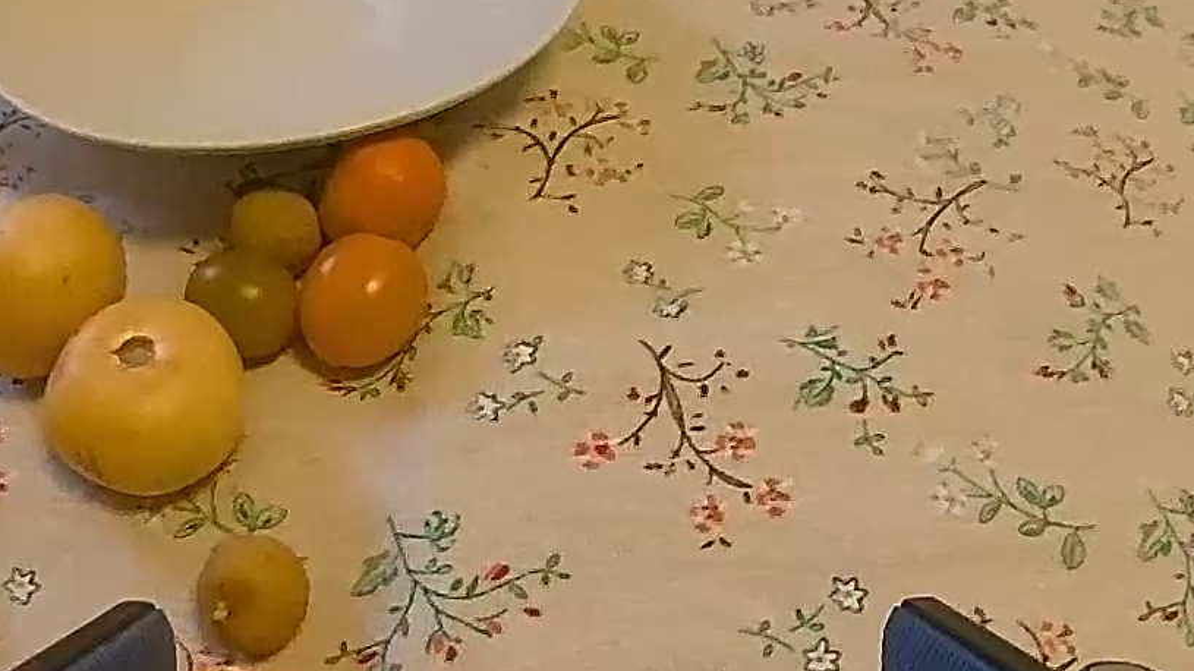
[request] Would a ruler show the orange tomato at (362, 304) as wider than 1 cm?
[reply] Yes
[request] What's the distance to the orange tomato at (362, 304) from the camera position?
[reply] 28 cm
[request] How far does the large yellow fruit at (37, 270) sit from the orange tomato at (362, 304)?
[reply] 9 cm
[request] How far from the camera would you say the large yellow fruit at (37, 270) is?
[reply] 26 cm
